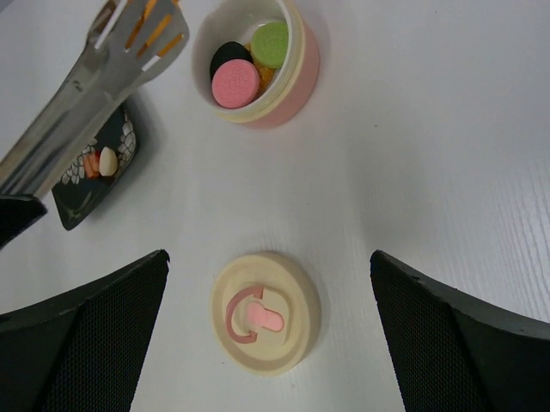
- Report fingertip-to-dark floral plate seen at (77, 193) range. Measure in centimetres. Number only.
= 43.4
